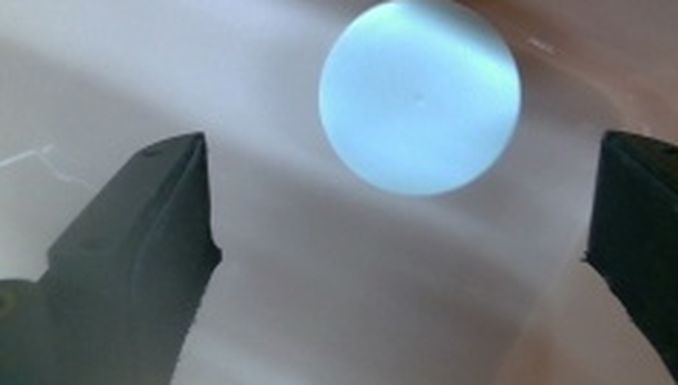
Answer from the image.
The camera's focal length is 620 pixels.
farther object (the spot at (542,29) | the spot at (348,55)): The spot at (542,29).
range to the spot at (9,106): 0.185 m.
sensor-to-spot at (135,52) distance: 0.178 m.
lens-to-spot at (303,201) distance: 0.186 m.
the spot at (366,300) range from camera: 0.193 m.
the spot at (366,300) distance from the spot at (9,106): 0.122 m.
